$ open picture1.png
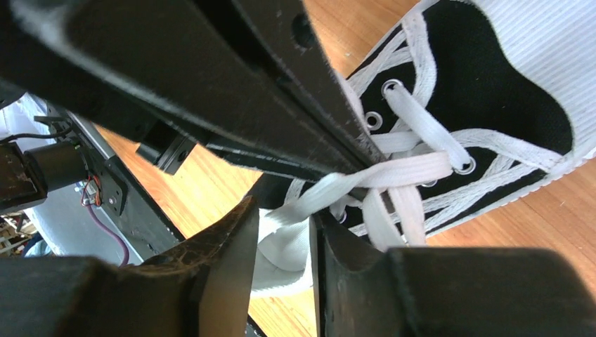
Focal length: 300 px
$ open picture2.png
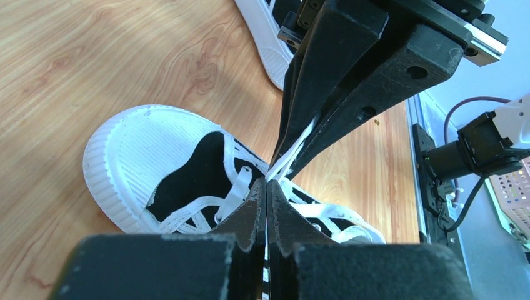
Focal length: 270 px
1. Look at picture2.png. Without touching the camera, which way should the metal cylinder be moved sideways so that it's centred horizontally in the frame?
Left
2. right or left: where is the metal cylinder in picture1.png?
Left
